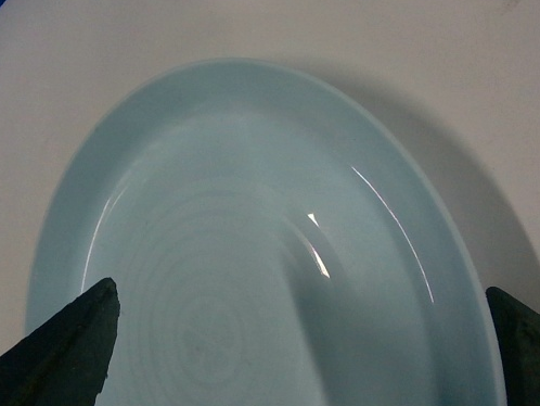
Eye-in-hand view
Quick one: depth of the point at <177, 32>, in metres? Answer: around 0.181 metres
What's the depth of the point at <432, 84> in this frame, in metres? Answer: around 0.120 metres
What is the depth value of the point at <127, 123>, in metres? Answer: around 0.168 metres
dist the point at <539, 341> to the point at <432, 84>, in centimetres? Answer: around 7.0 centimetres
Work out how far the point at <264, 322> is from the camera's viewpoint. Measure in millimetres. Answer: around 138 millimetres
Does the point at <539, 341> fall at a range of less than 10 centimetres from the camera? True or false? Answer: true
